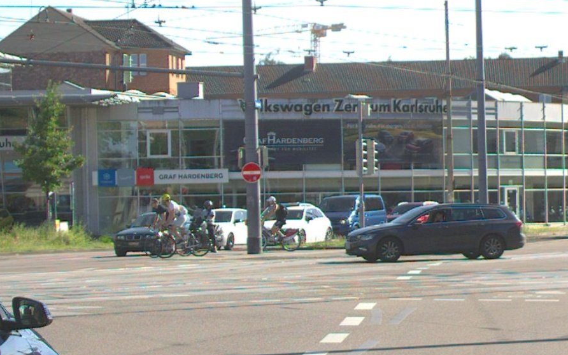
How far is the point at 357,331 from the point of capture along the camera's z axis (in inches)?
1056

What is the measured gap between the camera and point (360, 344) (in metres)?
24.6

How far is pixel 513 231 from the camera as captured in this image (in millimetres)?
56471

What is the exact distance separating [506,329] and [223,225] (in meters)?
37.1

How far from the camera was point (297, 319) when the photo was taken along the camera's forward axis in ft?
93.9

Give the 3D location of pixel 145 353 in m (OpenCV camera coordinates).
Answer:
(-1.47, 1.86, 23.22)

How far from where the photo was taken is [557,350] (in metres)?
23.7

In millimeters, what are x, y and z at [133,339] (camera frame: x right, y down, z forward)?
(-1754, 1877, 25449)

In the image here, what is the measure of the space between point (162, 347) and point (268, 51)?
4117 centimetres

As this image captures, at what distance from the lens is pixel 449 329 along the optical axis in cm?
2717

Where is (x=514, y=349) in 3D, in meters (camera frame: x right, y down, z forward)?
(2.52, 1.87, 23.74)

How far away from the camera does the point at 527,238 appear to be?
186 ft

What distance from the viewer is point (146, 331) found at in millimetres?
26557

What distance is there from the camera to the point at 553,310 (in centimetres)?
3055
